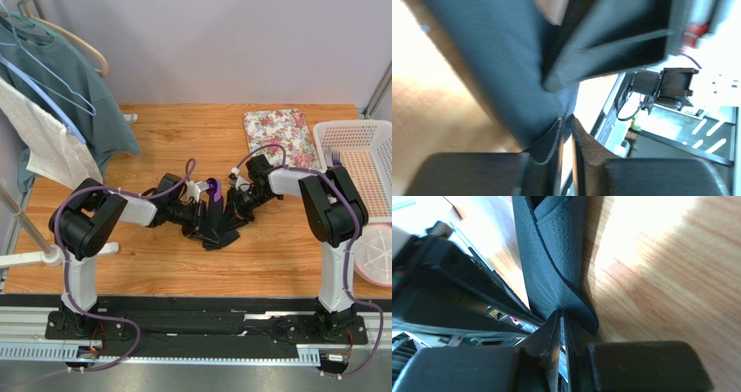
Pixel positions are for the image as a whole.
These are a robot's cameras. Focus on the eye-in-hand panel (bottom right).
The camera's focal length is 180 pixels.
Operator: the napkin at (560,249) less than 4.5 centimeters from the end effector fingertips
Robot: No
